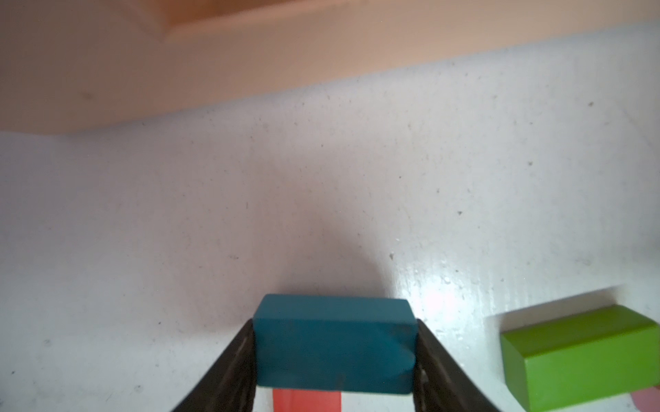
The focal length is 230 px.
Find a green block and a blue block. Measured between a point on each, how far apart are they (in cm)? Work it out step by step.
Green block: pixel (587, 356), depth ≈ 9.7 cm
Blue block: pixel (331, 344), depth ≈ 8.0 cm
Gap across the image ≈ 10.9 cm
Depth gap = 9.7 - 8.0 = 1.7 cm
Distance = √(gap across the image² + depth gap²) = √(10.9² + 1.7²) = 11.0 cm
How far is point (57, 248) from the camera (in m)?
0.10
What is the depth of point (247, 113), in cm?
9.5
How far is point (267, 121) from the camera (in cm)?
9.5
